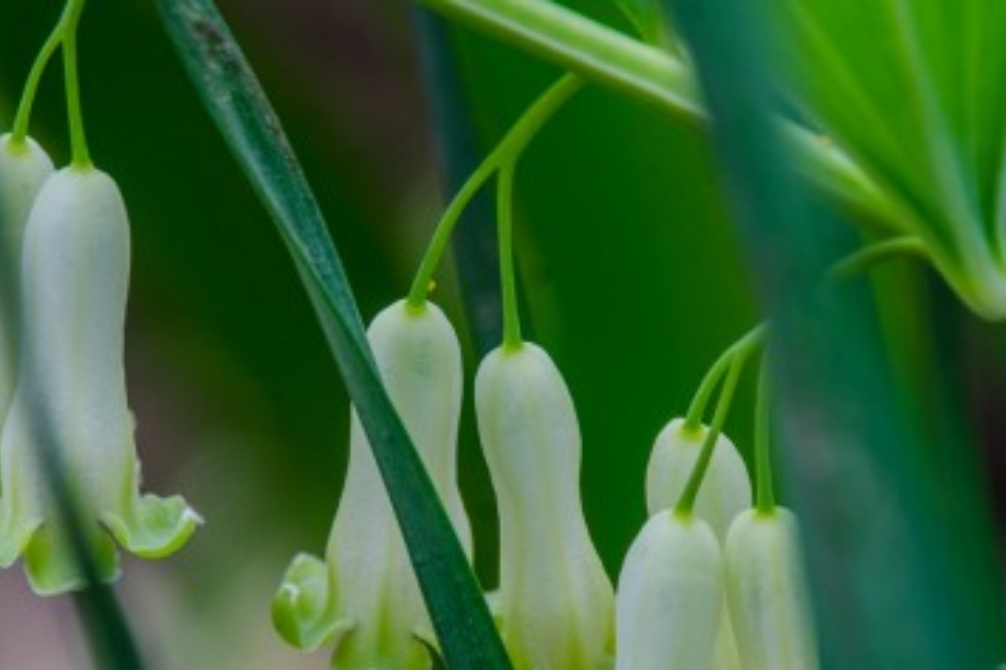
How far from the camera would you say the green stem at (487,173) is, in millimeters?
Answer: The green stem at (487,173) sits about 177 millimeters away.
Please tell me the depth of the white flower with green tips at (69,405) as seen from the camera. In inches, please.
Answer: Depth: 7.2 inches.
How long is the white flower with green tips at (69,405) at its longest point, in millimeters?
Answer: 20 millimeters.
